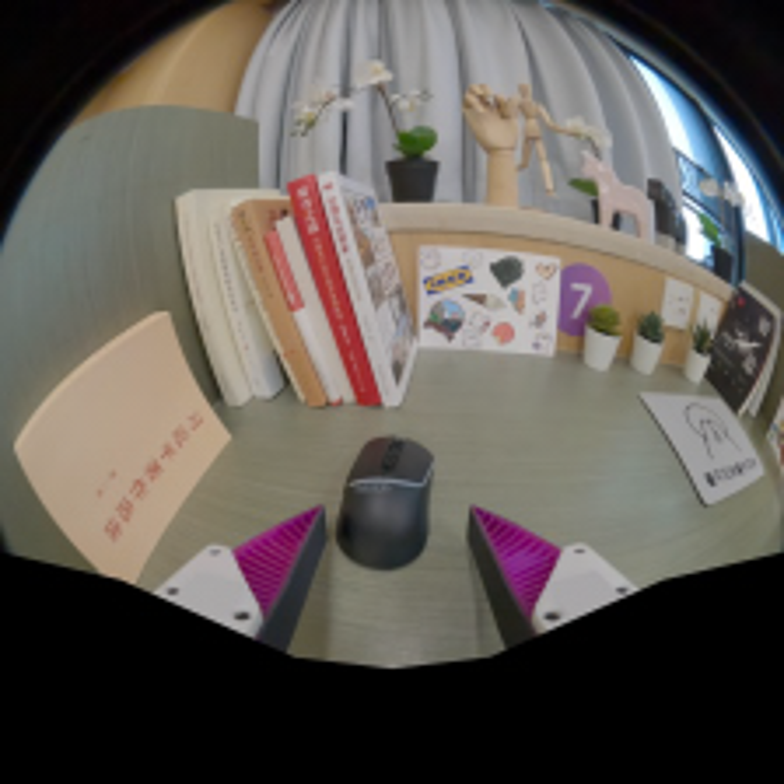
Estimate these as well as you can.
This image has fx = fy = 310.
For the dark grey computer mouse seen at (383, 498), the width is 6.0 cm.
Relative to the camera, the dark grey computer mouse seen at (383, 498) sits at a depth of 18.2 cm.
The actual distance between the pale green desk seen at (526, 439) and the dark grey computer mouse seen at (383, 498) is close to 16.1 cm.
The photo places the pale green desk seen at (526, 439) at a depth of 27.0 cm.
